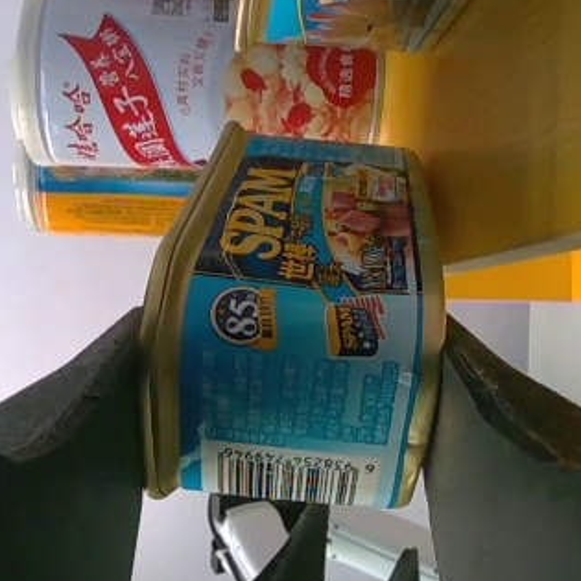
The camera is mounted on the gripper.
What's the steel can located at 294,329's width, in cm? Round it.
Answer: 5 cm
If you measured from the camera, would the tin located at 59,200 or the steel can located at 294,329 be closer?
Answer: The steel can
